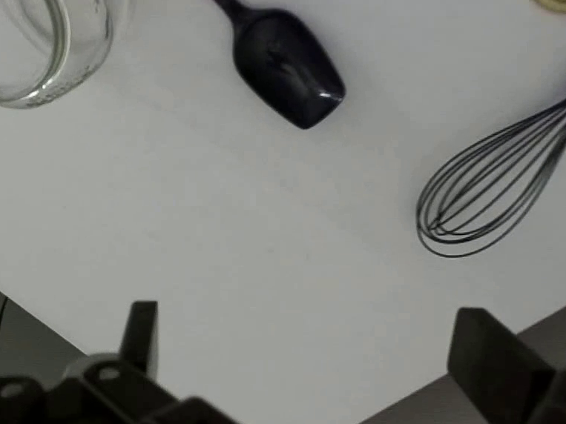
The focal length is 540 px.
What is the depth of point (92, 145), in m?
0.432
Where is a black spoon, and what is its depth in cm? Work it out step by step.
Location: (283, 61)
Opposite edges: (241, 75), (303, 23)
Span in pixels = sqrt((303 - 241)**2 + (75 - 23)**2) = 81 px
Physical span ~ 5.2 cm
Depth = focal length * physical span / span in pixels = 540 * 5.2 / 81 = 34.7 cm
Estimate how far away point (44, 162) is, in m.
0.440
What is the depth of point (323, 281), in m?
0.504
